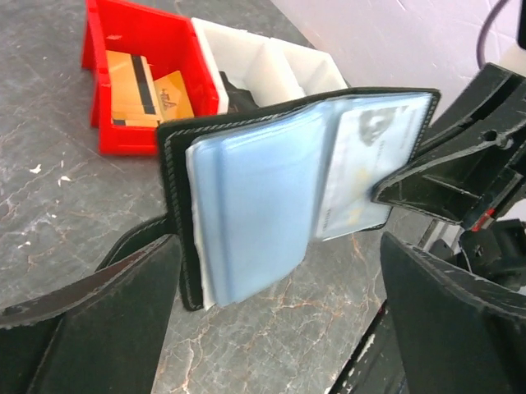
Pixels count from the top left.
Query: If the gripper pushed the credit card @ x=362, y=168 sideways away from itself, which way would the credit card @ x=362, y=168 slide, left or right, from the camera's view? Format: JSON
Result: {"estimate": "right"}
Query: Which side edge, left or right, could the card holder @ x=173, y=189 reach with the shorter sideways trip? Format: JSON
Result: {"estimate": "left"}
